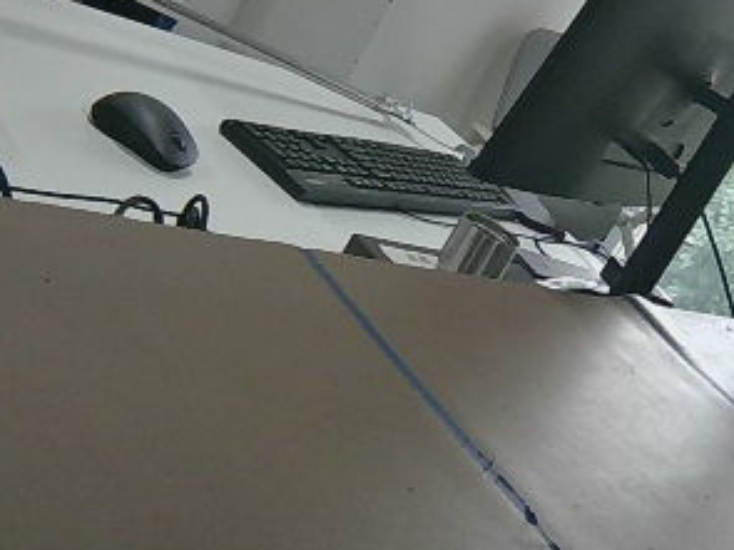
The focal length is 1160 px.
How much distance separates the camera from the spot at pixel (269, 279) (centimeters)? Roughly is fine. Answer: Roughly 74 cm.
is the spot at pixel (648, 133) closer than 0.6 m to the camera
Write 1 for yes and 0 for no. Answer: 0
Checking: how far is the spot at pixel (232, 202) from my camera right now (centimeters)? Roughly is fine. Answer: Close to 110 cm.
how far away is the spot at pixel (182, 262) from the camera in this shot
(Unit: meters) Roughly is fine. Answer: The spot at pixel (182, 262) sits about 0.70 m away.
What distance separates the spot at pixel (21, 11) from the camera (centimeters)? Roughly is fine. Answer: Around 126 cm.
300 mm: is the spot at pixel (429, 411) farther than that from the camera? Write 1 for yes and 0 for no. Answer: 1
